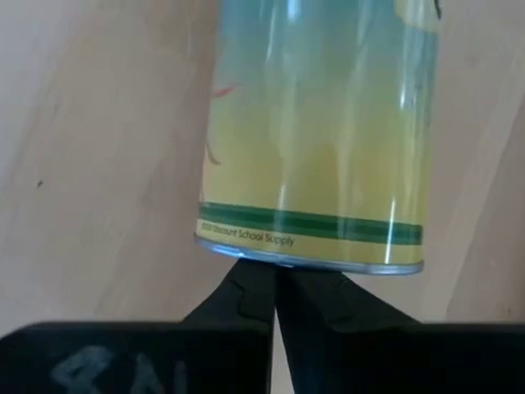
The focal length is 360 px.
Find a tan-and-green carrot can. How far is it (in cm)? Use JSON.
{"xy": [313, 195], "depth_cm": 8.2}
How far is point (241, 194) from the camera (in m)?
0.089
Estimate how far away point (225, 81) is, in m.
0.095
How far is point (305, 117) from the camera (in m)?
0.083
